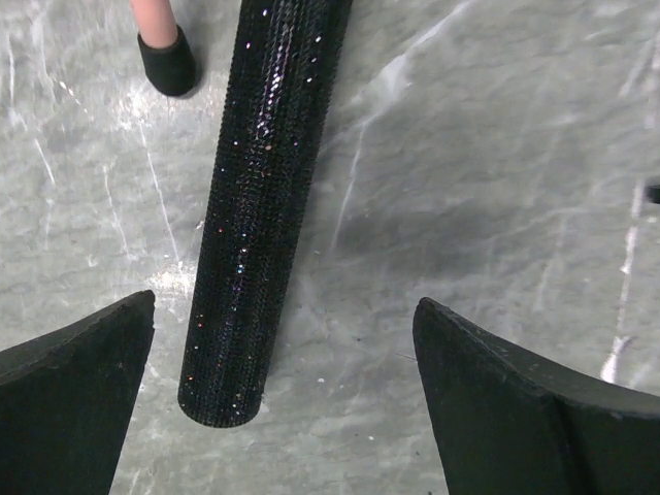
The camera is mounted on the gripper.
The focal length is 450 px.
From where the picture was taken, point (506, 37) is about 191mm away.
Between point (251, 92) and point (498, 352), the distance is 116mm.
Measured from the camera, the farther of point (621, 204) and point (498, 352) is point (621, 204).
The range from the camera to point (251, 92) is 156mm.
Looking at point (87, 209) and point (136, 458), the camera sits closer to point (87, 209).
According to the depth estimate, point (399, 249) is 212mm from the camera.
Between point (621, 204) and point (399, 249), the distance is 104mm.
